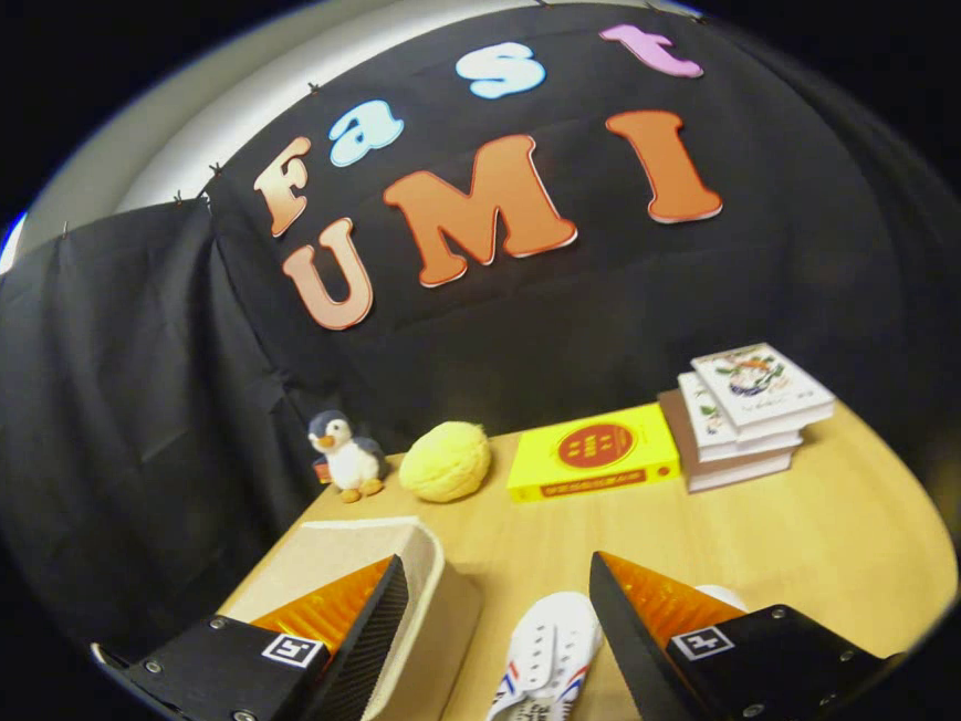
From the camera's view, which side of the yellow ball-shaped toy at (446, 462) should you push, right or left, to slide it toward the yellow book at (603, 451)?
left
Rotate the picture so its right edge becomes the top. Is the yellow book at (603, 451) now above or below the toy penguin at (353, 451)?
above
